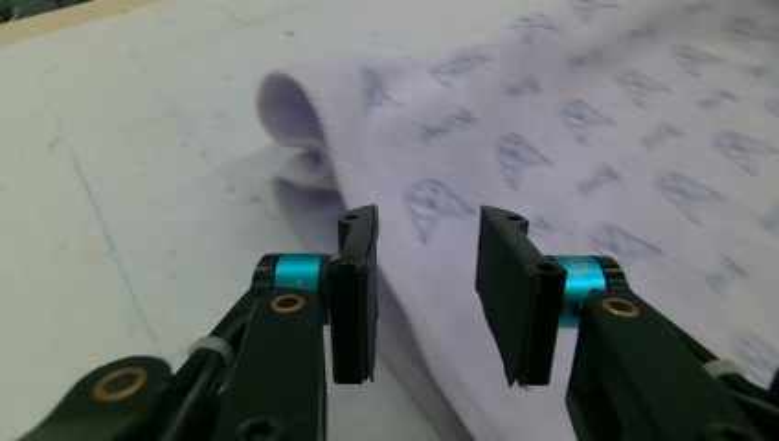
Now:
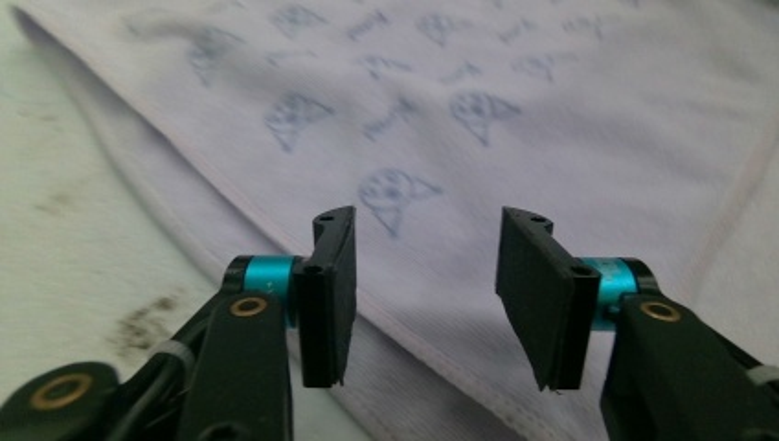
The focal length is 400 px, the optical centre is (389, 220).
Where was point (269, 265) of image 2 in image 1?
on the gripper
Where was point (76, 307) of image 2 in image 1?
out of view
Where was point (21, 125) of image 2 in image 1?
[231, 204]
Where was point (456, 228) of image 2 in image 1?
hidden
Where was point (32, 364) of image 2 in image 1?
out of view
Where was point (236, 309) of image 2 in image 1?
on the gripper
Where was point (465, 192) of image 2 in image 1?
hidden
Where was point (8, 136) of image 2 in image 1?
[220, 216]
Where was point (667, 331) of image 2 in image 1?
on the gripper
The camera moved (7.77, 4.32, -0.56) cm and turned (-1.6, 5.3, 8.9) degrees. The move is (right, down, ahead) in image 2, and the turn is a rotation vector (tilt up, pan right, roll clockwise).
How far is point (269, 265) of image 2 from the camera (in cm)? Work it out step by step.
In image 1: it moves with the camera, so can't triangulate
Estimated depth ≈ 8.3 cm
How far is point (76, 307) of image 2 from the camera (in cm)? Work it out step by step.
In image 1: out of view, so can't triangulate
Estimated depth ≈ 13.1 cm
